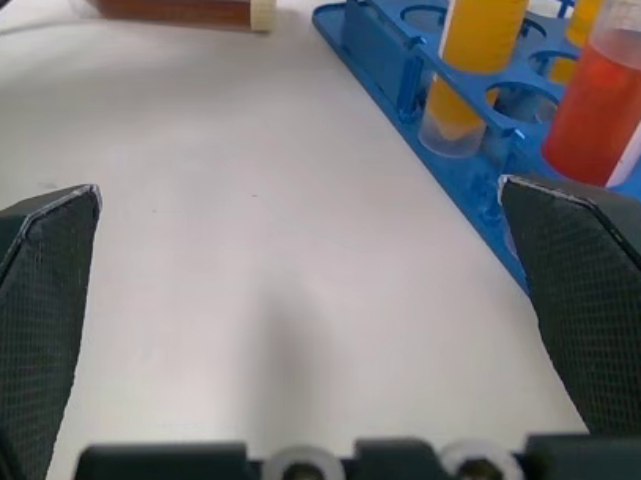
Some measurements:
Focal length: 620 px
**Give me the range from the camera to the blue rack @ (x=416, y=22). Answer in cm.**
Roughly 27.7 cm.

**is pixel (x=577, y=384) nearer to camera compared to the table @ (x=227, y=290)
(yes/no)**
Yes

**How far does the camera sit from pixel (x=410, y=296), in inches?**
About 8.4 in from the camera.

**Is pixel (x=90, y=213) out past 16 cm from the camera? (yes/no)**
No

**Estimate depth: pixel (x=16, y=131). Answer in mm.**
About 249 mm.

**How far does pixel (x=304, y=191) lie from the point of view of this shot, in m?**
Around 0.244 m.

